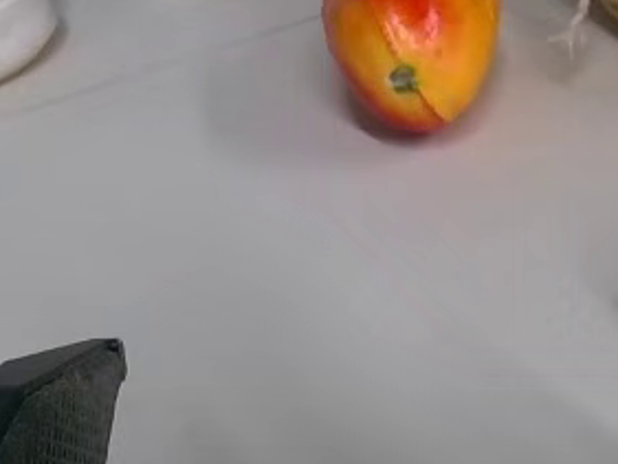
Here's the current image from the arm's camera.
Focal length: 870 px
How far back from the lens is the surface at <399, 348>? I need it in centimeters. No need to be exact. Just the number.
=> 19
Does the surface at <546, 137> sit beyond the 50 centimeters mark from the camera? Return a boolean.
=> False
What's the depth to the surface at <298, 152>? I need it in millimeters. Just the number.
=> 272
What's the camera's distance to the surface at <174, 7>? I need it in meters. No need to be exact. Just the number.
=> 0.39
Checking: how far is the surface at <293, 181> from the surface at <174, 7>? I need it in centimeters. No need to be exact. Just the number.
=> 17
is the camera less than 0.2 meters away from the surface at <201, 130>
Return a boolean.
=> False
